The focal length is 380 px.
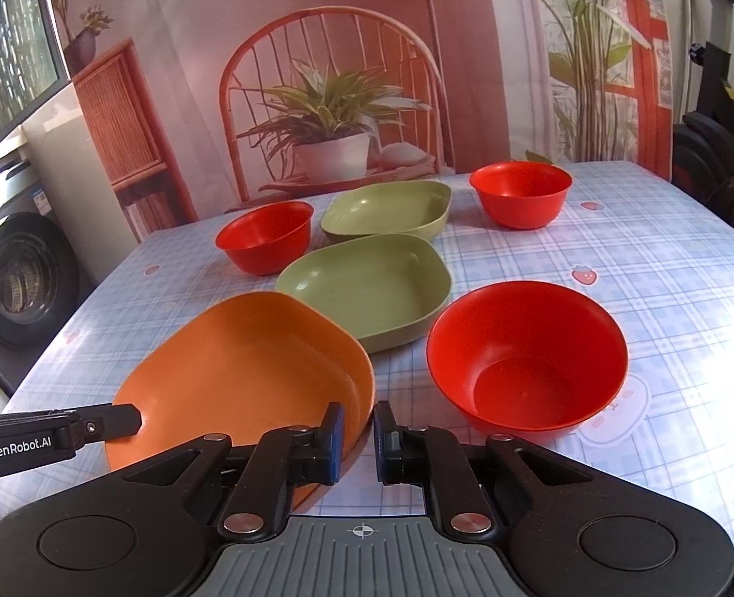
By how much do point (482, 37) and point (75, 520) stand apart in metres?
0.730

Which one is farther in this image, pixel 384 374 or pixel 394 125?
pixel 394 125

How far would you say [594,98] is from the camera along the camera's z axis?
0.561 metres

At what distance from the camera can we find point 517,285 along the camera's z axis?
0.242 m

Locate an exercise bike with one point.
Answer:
(722, 129)

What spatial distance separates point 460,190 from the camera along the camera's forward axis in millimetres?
512

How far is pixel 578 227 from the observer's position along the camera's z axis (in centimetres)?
37.9

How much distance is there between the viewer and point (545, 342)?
0.236m

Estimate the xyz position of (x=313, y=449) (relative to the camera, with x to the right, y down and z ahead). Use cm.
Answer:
(-1.3, 3.8, 9.2)

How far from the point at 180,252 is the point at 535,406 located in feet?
1.752

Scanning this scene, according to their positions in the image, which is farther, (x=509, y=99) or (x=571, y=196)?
(x=509, y=99)

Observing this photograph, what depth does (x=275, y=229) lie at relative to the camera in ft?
1.509

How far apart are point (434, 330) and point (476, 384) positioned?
0.165 feet

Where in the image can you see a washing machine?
(19,279)

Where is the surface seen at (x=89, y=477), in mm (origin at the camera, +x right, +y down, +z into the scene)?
(-229, 144, 231)

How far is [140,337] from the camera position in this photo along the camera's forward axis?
1.247 ft

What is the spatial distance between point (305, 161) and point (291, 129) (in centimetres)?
6.7

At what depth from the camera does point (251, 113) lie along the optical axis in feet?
2.076

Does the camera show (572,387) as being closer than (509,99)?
Yes

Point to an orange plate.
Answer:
(242,367)
